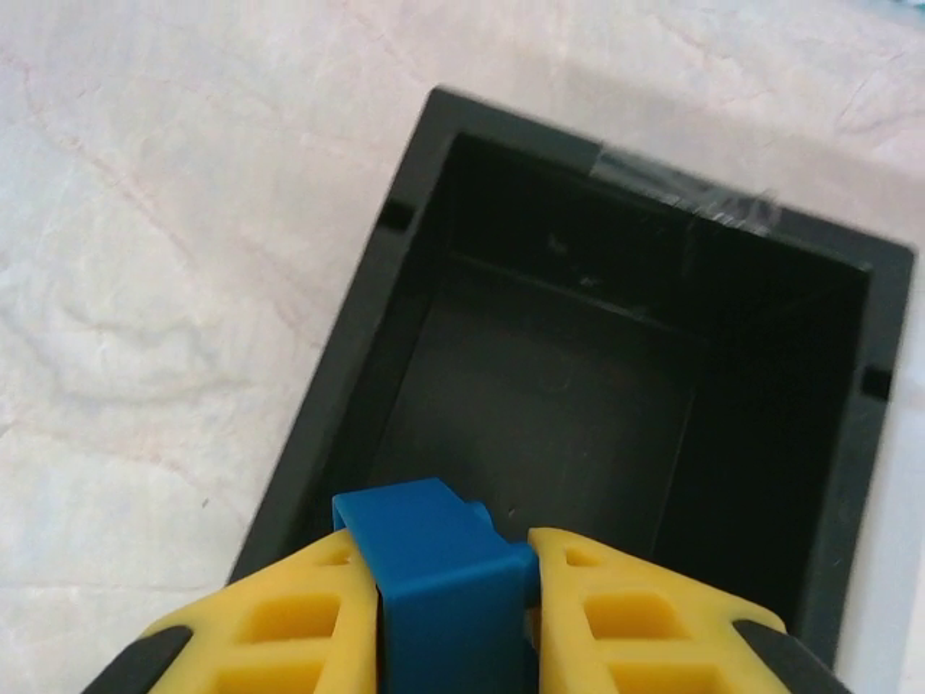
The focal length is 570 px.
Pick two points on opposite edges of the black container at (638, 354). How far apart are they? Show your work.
Actual size: about 11.9 cm
Edges: (333, 333), (876, 448)
Apparent size = sqrt((876 - 333)^2 + (448 - 333)^2) = 555 px
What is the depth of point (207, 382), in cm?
19.6
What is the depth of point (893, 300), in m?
0.126
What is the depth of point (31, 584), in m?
0.181
